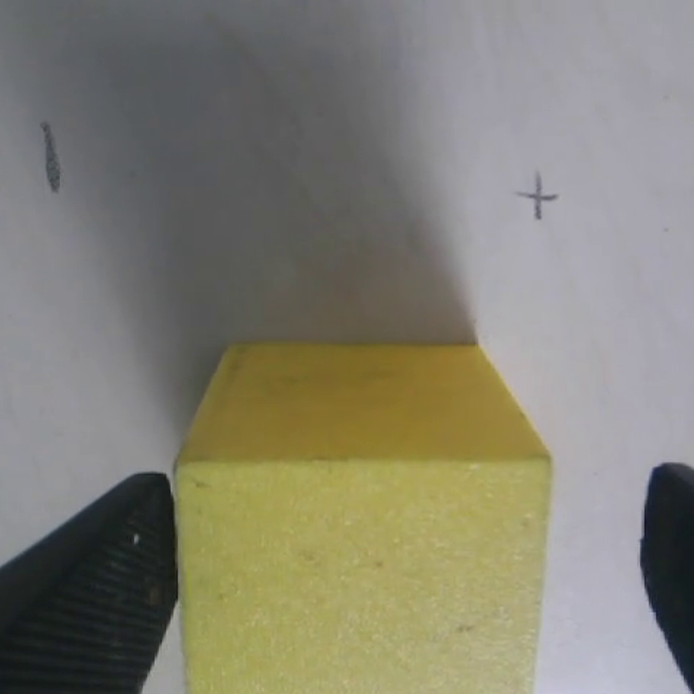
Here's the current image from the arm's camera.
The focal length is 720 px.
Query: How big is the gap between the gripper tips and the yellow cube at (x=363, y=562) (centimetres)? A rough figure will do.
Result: 1 cm
